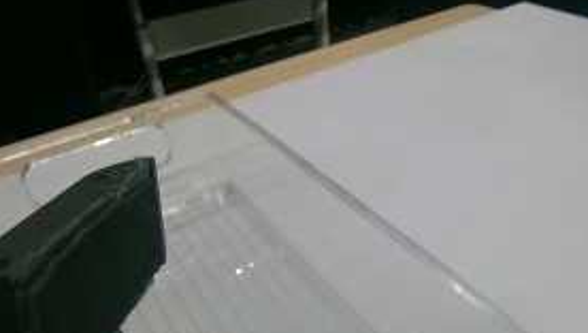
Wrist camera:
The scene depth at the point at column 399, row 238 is 0.193 metres.
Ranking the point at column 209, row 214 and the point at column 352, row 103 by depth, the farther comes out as the point at column 352, row 103.
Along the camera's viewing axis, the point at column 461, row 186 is 0.340 metres out.
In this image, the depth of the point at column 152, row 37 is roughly 1.826 metres.
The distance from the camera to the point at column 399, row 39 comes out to 0.638 metres.
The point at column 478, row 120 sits 0.413 metres from the camera.
